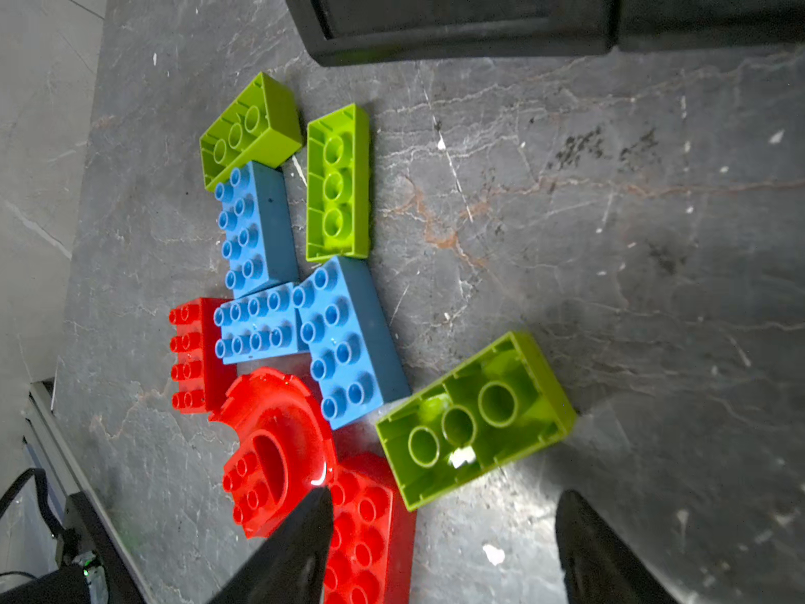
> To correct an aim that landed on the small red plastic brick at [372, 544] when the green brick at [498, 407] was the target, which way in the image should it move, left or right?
right
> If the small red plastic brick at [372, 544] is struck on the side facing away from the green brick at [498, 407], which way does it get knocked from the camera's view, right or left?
right
